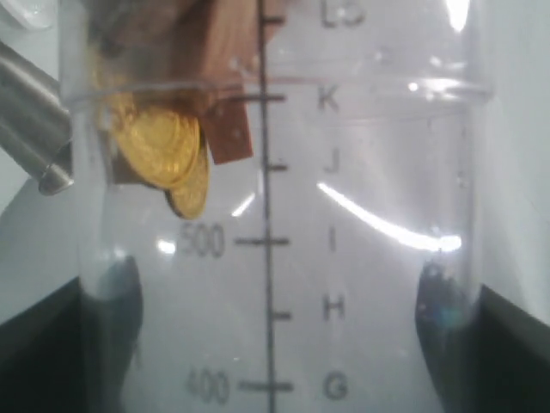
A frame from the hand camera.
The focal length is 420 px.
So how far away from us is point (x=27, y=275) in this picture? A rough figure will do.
About 28 in.
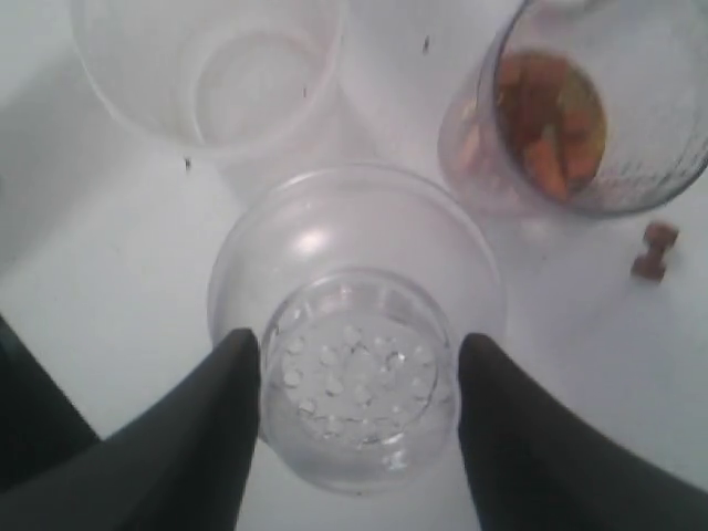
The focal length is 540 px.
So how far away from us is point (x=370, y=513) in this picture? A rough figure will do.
About 13 in.
